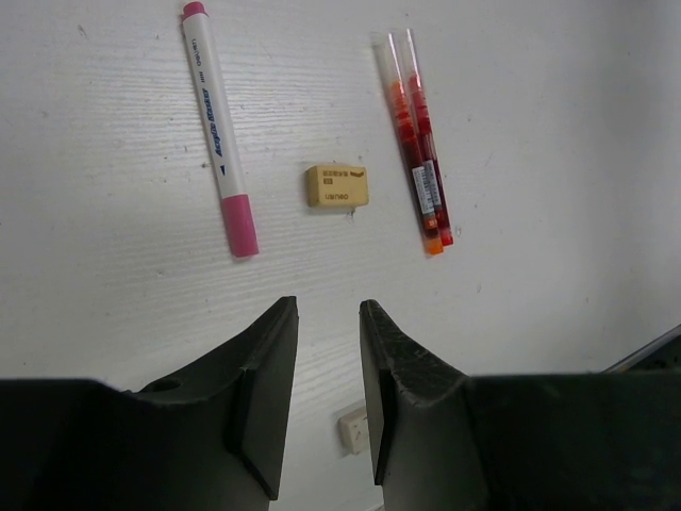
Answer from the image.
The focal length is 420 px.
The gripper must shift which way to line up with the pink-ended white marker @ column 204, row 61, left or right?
left
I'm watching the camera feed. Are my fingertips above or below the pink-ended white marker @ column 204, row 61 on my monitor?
below
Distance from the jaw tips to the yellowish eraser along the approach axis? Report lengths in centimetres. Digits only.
9.3
